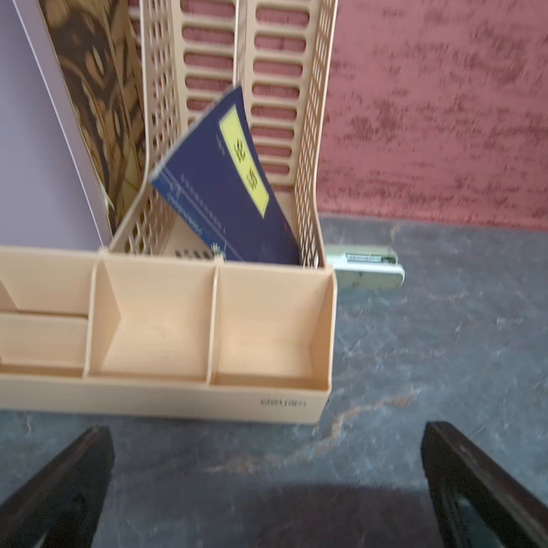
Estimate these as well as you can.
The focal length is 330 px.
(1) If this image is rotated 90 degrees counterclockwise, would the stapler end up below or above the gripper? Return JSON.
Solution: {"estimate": "above"}
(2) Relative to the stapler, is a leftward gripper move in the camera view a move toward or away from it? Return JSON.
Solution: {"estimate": "away from"}
